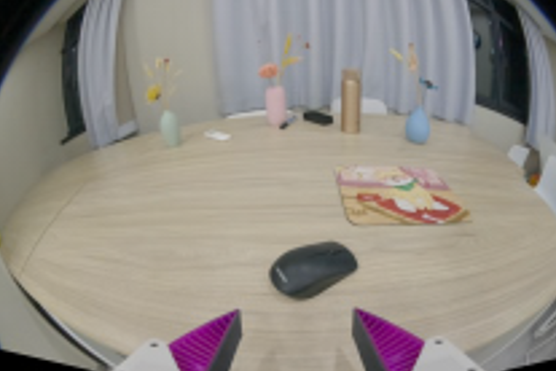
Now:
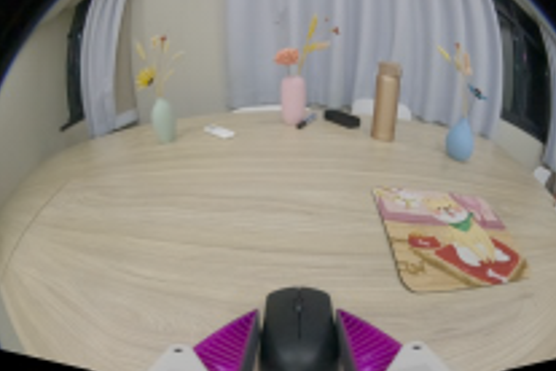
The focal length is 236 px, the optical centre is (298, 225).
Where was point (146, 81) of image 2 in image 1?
[154, 96]
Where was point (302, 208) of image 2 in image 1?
[282, 182]
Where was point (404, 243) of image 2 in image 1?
[353, 198]
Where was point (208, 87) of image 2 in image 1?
[201, 97]
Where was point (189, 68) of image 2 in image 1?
[183, 80]
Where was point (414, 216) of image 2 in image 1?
[364, 182]
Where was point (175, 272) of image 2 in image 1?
[198, 225]
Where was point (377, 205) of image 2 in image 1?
[336, 177]
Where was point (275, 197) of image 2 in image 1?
[263, 177]
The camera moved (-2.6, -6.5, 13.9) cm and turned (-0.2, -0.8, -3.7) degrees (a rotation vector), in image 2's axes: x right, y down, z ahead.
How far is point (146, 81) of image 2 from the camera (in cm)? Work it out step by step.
Same point in image 1: (154, 96)
Lens distortion: too large to triangulate
Estimated depth ≈ 44.4 cm
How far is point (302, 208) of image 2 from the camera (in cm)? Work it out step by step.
Same point in image 1: (282, 182)
Lens distortion: small
Corrected for the turn = (282, 182) rotated by (0.2, 0.8, 3.7) degrees = (288, 180)
Parallax in y = 180 − 208 = -28 px
Pixels from centre = 180 − 225 = -45 px
Depth = (focal length × move down − pixels from centre × move ahead) / parallax = (236 × (-6.5) − (-45) × 13.9) / (-28) = (-1534 − (-625.5)) / (-28) = -908.5 / (-28) = 32.4 cm
